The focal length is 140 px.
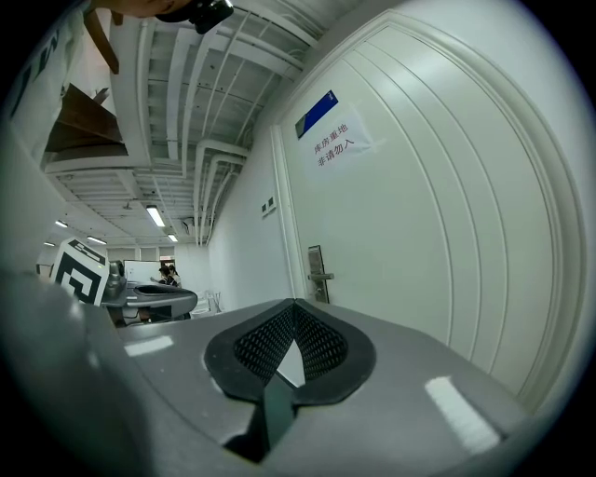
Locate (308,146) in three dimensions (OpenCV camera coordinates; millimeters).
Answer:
(39, -391, 554)

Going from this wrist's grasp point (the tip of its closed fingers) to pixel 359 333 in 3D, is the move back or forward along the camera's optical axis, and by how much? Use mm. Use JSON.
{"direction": "back", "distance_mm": 44}

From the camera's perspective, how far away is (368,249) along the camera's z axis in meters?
0.386

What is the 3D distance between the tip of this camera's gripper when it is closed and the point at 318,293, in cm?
47.7

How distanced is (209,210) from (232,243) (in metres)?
1.123

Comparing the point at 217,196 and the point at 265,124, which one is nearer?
the point at 265,124

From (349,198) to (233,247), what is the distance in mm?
1467

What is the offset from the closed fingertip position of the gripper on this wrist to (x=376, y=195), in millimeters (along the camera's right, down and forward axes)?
(222, -169, 252)

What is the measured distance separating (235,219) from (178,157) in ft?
2.756

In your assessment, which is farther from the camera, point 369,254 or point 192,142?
point 192,142

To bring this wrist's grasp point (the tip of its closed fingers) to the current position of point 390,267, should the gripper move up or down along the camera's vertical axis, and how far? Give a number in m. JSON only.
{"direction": "down", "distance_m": 0.031}

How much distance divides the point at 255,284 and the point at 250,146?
3.900 feet

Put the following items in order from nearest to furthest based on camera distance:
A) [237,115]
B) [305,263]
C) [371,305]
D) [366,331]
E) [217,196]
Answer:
1. [366,331]
2. [371,305]
3. [305,263]
4. [237,115]
5. [217,196]

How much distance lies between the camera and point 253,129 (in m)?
1.069

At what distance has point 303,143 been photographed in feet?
1.900

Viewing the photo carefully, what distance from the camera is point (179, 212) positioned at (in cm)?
234.2

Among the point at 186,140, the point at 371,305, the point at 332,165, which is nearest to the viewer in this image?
the point at 371,305

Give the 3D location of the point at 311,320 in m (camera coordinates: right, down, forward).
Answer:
(0.007, 0.054, 0.082)

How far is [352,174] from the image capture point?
0.411m

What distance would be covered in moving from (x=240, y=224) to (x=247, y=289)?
606mm

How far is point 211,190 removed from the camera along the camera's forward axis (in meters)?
1.718

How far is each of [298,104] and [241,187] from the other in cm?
91.2

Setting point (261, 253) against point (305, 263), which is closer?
point (305, 263)

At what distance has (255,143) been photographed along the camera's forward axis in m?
1.023

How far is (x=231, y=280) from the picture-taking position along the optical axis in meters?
1.710

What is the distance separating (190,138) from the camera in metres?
0.992

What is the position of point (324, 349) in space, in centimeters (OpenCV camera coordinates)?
(1.4, 6.7, 6.9)
